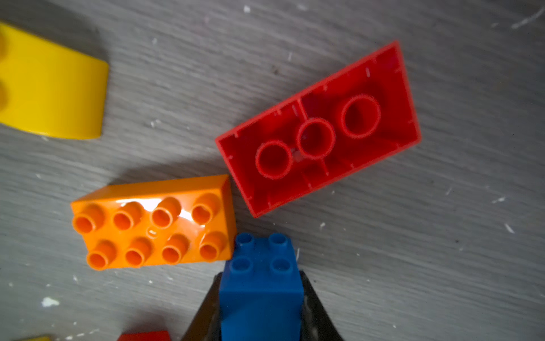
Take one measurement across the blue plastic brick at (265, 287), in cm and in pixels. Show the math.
Physical span ~ 3.1 cm
Edge pixels: (219, 287), (302, 287)
Apparent span = 302 - 219 = 83 px
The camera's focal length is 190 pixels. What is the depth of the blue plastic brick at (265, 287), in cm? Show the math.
Depth = focal length * physical span / apparent span = 190 * 3.1 / 83 = 7.1 cm
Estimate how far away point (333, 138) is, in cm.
6.2
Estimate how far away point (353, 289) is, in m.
0.104
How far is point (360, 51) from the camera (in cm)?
7.5
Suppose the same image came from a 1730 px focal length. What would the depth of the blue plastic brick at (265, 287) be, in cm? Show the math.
Depth = focal length * physical span / apparent span = 1730 * 3.1 / 83 = 64.6 cm
